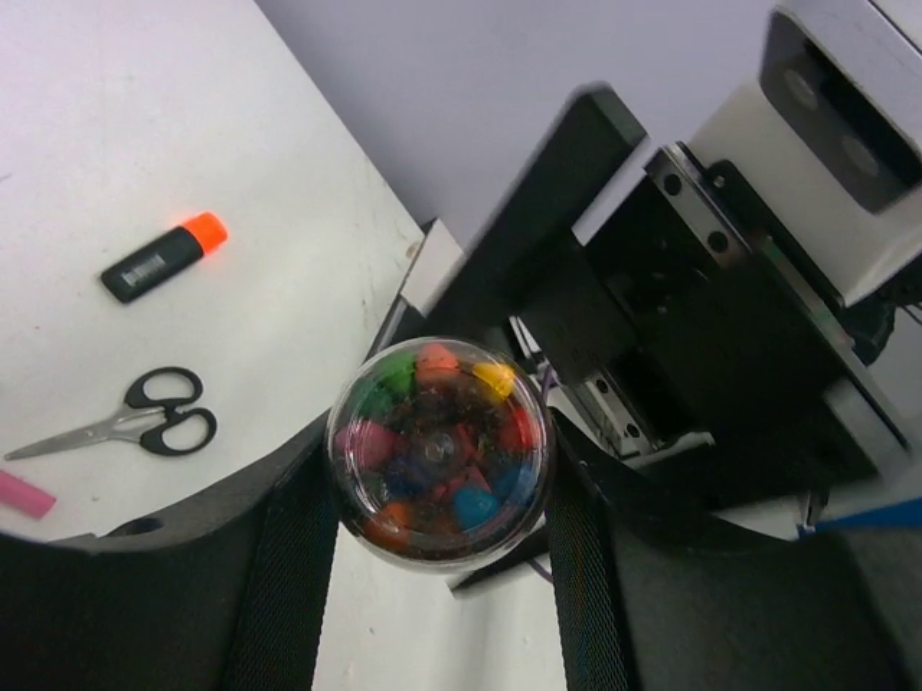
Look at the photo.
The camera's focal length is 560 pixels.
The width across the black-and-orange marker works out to 0.027 meters.
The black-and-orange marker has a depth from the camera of 0.402 meters.
